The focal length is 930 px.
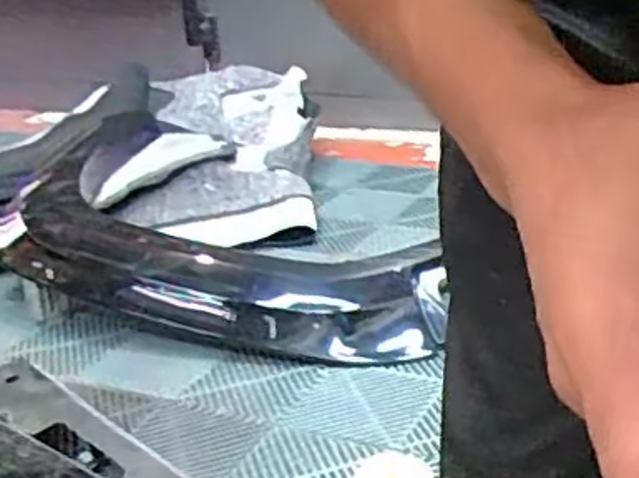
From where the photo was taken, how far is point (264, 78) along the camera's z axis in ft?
8.00

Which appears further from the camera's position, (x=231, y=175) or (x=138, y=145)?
(x=138, y=145)

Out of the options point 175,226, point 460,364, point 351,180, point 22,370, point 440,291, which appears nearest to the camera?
point 460,364

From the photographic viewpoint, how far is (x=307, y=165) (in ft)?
7.13

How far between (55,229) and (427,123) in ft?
4.10

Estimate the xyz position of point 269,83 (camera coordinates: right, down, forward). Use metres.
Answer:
(-0.125, -0.395, 2.402)

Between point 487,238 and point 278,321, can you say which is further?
point 278,321

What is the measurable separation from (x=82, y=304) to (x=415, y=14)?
1460 millimetres

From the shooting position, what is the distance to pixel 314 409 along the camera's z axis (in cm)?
139.6

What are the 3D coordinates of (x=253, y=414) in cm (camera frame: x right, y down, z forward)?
(-9.9, 26.4, 140.2)

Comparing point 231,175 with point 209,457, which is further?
point 231,175

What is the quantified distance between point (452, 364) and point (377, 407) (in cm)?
89.7

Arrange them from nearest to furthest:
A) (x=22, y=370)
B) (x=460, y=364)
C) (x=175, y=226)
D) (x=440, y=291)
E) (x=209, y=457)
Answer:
(x=460, y=364) → (x=209, y=457) → (x=22, y=370) → (x=440, y=291) → (x=175, y=226)

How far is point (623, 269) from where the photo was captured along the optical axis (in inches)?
9.03

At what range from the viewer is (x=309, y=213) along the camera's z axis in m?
2.06

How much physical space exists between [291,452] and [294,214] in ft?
2.72

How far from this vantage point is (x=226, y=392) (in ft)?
4.80

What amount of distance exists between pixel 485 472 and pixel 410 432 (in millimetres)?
836

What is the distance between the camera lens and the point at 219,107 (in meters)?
2.34

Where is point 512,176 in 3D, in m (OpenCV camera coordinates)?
(0.060, -0.019, 0.287)

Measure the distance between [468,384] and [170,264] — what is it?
1.19 m

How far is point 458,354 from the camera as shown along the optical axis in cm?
50.7

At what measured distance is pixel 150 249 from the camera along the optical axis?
1.68 meters
